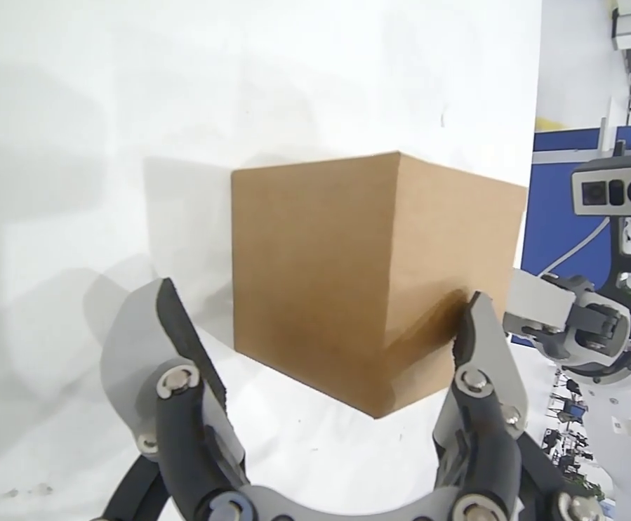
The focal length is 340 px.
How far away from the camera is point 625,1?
417.2 centimetres

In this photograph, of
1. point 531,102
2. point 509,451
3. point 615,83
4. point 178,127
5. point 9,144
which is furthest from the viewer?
point 615,83

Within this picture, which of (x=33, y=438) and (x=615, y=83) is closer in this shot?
(x=33, y=438)

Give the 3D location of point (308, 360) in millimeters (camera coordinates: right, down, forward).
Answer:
(-3, 37, 122)

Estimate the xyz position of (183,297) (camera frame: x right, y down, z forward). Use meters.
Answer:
(-0.052, 0.015, 0.138)

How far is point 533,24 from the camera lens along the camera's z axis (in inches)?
16.05

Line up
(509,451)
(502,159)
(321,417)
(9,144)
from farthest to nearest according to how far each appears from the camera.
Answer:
(502,159), (321,417), (9,144), (509,451)

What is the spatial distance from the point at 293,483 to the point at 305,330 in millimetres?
133

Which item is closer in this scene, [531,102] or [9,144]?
[9,144]

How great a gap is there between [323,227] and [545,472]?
0.301ft

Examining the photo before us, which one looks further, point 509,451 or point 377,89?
point 377,89

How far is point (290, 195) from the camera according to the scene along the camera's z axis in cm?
12.4

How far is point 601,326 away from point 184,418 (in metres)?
0.201

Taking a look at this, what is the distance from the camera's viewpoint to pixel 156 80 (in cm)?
12.5

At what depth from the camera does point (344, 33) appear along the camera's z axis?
0.617 ft

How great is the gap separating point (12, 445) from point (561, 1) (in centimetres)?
453.8

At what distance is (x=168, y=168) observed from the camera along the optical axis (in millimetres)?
131

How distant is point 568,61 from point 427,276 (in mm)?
4697

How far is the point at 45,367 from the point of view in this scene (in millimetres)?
107

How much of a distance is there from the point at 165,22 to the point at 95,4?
0.022 meters

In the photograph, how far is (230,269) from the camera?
15.2 cm

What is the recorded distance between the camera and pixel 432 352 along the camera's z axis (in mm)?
115

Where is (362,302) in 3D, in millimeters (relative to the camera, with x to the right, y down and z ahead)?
(15, 13, 106)
